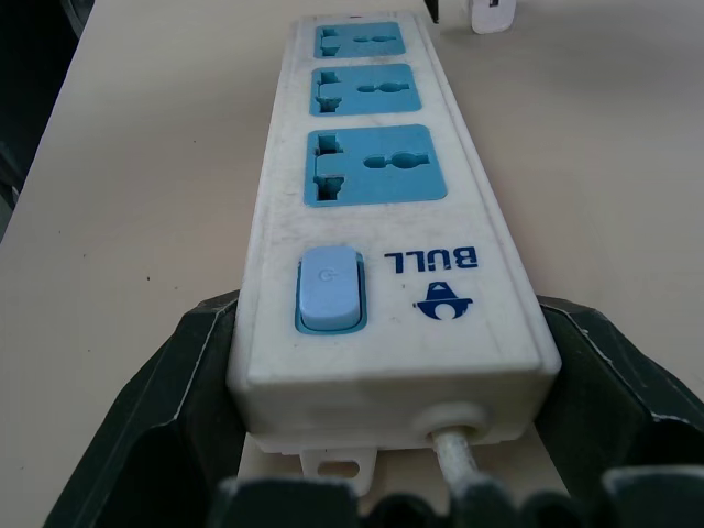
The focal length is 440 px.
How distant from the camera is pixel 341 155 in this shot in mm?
108

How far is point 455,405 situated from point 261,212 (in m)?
0.06

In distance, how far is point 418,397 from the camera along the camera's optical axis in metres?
0.07

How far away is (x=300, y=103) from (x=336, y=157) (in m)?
0.03

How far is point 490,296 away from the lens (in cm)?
7.6

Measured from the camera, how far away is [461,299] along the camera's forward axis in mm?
76

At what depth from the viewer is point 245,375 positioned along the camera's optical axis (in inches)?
2.71

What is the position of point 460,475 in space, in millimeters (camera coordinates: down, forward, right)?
(35, 70, 19)

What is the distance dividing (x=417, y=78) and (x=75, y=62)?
0.22 meters

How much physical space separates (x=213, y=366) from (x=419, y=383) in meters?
0.03

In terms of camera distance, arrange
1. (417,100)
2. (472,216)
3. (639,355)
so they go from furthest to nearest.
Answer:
(417,100) > (472,216) > (639,355)

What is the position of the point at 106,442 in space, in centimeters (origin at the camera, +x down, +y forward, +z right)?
(2.4, 5.7, -3.2)

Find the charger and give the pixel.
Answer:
(491, 14)

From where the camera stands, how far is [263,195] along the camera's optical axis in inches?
3.99

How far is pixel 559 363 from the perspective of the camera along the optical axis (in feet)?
0.23

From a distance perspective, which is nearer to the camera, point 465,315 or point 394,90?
point 465,315

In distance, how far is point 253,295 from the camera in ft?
0.26

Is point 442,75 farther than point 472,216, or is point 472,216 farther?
point 442,75
